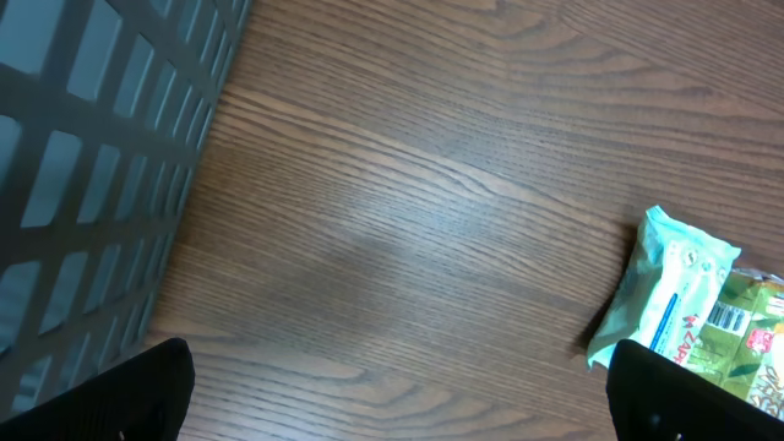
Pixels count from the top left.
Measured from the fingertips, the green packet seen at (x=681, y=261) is 10.6 in away.
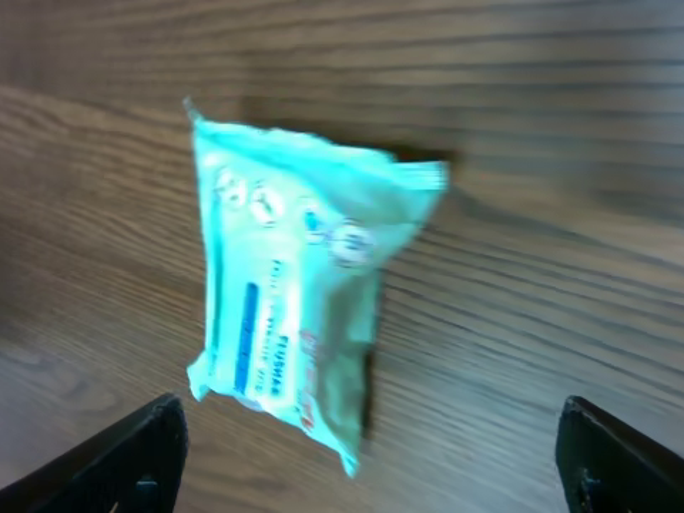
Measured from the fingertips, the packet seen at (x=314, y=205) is 2.6 in away.
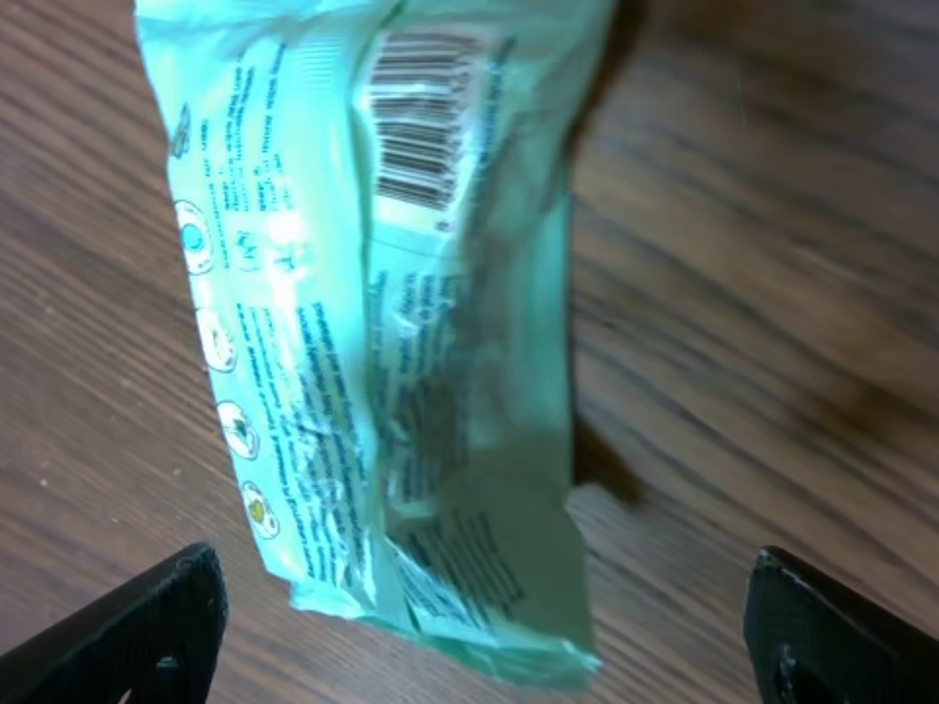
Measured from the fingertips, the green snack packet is 2.7 in away.
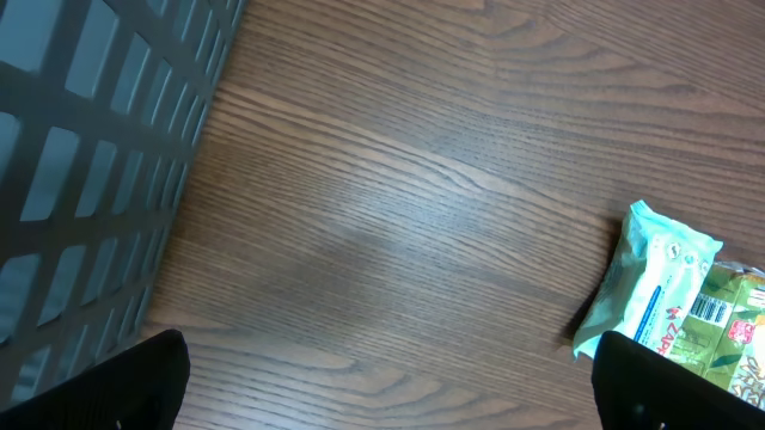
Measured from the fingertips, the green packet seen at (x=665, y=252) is 10.6 in away.
